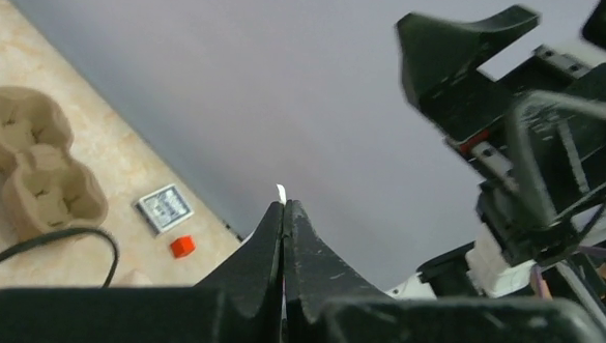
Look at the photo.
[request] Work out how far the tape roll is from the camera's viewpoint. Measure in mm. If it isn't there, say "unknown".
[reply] unknown
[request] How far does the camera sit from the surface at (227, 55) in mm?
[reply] 762mm
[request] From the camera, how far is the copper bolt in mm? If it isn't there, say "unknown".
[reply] unknown
